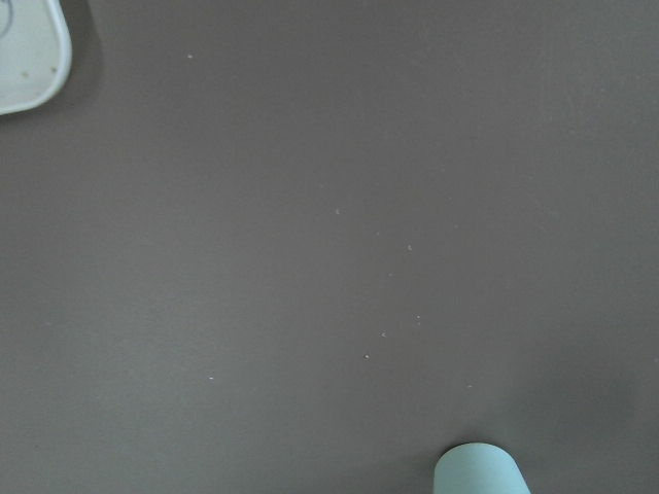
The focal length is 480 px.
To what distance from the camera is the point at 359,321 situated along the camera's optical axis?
12.10 inches

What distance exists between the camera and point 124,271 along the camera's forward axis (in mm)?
310

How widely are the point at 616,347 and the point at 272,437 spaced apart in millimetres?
241

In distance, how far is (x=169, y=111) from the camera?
267 mm

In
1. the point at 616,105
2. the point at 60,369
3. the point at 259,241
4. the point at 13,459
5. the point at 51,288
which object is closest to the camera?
the point at 616,105

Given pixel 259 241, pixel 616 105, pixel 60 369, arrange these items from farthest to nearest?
pixel 60 369, pixel 259 241, pixel 616 105

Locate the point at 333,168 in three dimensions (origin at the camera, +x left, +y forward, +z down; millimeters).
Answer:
(-2, 270, -46)

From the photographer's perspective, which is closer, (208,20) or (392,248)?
(208,20)

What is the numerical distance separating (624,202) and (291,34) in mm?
200

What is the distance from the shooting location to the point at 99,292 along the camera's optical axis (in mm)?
319

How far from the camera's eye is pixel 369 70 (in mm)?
249

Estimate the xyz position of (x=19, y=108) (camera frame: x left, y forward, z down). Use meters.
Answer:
(0.174, 0.266, -0.079)

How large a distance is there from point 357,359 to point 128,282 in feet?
0.52

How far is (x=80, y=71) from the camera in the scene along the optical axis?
26.3 cm

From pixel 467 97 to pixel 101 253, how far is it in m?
0.24

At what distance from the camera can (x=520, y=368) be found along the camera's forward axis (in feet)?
1.01

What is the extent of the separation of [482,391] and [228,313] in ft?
0.58

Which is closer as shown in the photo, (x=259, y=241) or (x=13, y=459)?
(x=259, y=241)

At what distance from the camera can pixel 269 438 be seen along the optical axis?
13.95 inches

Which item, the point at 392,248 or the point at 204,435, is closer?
the point at 392,248

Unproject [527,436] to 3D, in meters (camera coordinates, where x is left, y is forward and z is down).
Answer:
(-0.137, 0.330, 0.129)

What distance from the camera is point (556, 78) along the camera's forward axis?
24.1 centimetres

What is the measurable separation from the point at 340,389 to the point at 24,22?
28.6cm
